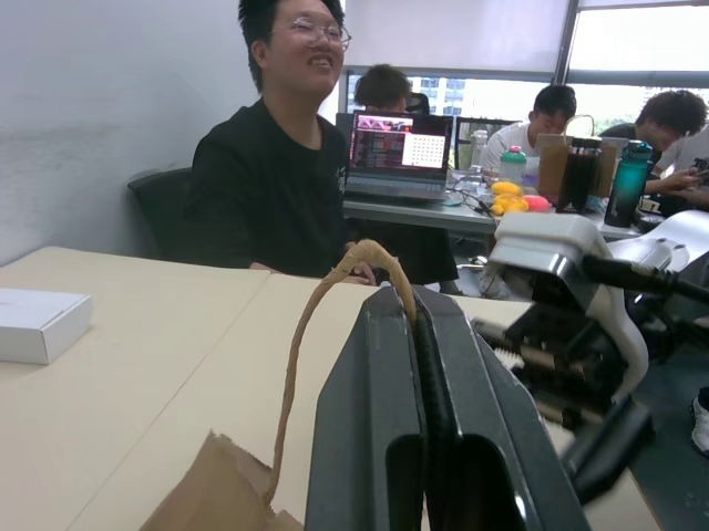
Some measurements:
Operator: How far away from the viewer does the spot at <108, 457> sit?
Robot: I'd say 363 millimeters.
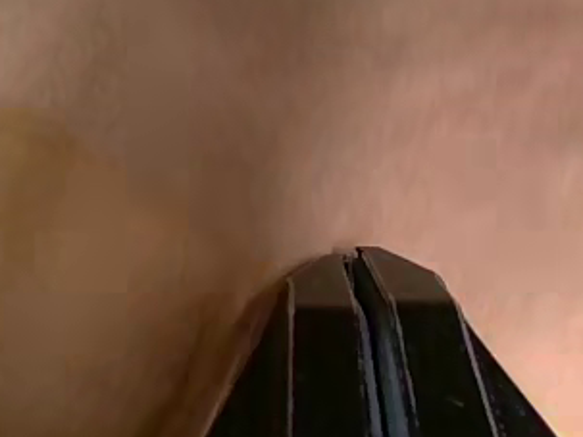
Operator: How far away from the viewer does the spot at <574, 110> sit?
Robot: I'd say 116 millimeters.
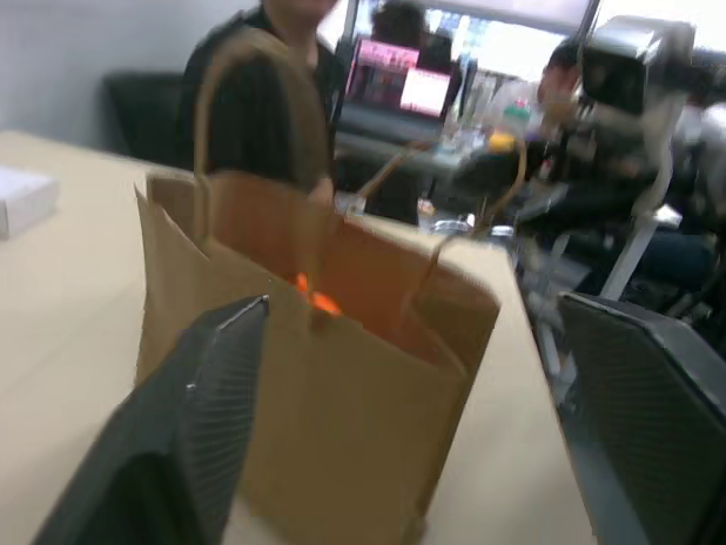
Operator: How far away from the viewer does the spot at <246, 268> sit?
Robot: I'd say 212 millimeters.
